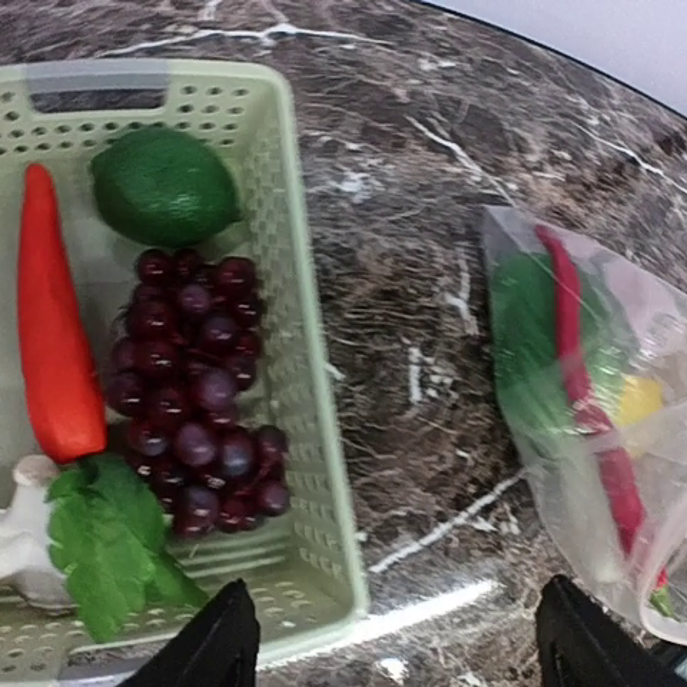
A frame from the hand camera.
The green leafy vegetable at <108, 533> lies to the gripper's left.
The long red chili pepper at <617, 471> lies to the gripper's right.
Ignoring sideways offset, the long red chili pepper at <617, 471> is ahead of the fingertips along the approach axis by 13 cm.
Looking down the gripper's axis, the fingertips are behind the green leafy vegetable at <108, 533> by 7 cm.
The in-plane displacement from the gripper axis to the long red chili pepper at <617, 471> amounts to 12 cm right and 7 cm down.
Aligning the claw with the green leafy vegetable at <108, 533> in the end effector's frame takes 13 cm left and 7 cm down.
